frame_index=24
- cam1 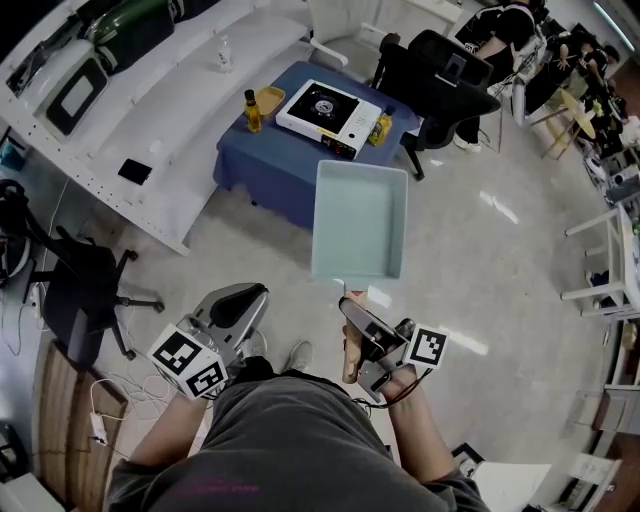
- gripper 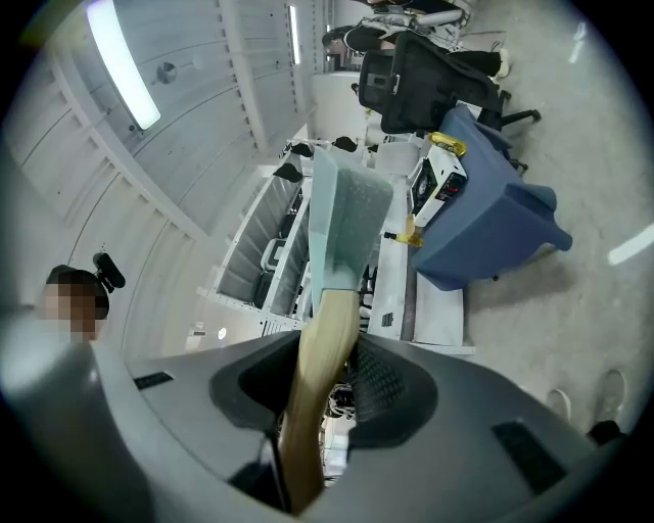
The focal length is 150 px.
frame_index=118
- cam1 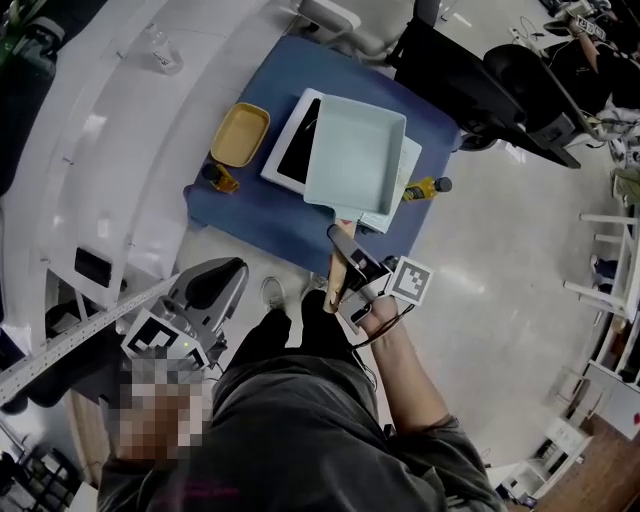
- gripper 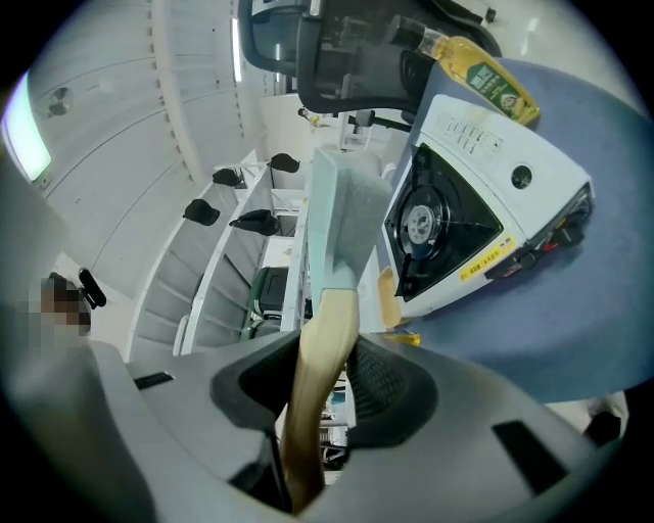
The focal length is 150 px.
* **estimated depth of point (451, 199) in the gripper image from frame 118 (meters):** 0.17
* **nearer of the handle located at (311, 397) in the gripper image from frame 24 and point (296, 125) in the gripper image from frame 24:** handle located at (311, 397) in the gripper image from frame 24
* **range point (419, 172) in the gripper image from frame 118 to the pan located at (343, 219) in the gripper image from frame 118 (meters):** 0.24
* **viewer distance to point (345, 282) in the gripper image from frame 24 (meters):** 0.09
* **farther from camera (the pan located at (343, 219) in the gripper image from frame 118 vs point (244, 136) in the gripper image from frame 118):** point (244, 136) in the gripper image from frame 118
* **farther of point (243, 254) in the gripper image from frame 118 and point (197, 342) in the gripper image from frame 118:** point (243, 254) in the gripper image from frame 118
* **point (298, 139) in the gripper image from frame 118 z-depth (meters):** 3.71
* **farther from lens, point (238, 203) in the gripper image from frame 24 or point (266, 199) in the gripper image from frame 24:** point (238, 203) in the gripper image from frame 24
